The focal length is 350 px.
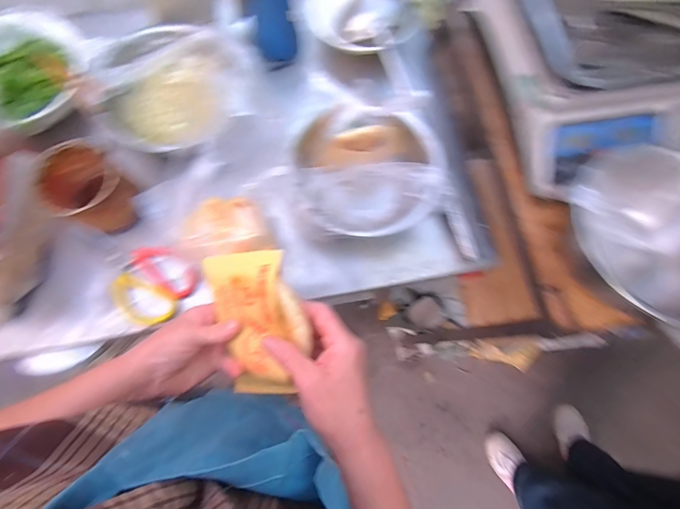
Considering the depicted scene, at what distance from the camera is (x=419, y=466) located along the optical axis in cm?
113.3

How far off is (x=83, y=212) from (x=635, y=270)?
0.719 meters

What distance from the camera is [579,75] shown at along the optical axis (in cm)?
41.6

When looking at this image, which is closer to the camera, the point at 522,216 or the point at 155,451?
the point at 155,451

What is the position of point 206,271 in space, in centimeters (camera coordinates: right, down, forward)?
(-14.1, 1.8, 37.4)

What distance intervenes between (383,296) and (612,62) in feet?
2.664

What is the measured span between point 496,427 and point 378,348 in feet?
1.532

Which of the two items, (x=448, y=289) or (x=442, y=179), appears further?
(x=448, y=289)

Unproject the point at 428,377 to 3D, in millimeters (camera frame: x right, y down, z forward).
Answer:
(294, 409, 1175)

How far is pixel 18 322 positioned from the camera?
0.484 meters

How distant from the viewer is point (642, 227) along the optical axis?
0.456 m

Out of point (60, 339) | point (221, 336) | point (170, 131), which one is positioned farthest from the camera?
point (170, 131)

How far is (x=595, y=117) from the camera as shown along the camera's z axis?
1.449 feet

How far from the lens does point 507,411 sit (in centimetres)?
116.6

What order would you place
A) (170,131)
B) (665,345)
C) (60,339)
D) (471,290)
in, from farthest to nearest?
(665,345)
(471,290)
(170,131)
(60,339)

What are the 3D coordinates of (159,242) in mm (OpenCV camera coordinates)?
(-264, -17, 517)

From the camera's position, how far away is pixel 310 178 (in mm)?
442

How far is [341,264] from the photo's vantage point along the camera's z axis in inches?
21.10

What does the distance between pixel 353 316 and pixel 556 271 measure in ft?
2.919

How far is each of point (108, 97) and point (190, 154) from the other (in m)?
0.153

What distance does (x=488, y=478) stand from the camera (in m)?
1.137

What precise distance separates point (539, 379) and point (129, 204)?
1.225 metres
